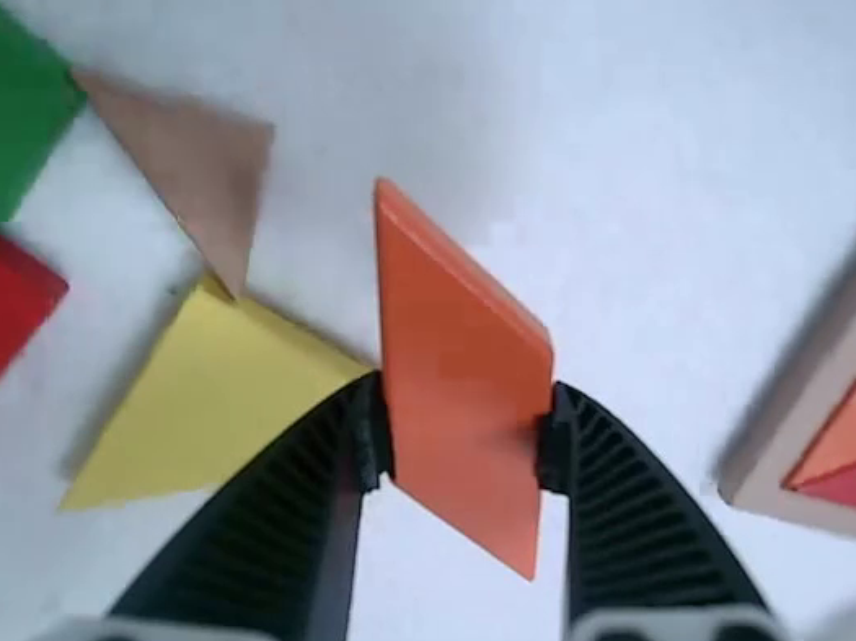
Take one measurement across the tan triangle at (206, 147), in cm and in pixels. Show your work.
Real size ≈ 2.1 cm
Endpoints: (152, 186), (248, 118)
Apparent size = √((248 - 152)² + (186 - 118)²) = 118 px
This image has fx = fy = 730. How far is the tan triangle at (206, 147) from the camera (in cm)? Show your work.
Distance from the camera = focal length × real size / apparent size = 730 × 2.1 / 118 = 13.0 cm
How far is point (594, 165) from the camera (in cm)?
14.7
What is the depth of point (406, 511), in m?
0.18
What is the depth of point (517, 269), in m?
0.15
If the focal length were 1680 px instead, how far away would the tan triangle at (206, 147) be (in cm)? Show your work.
Distance from the camera = focal length × real size / apparent size = 1680 × 2.1 / 118 = 29.9 cm
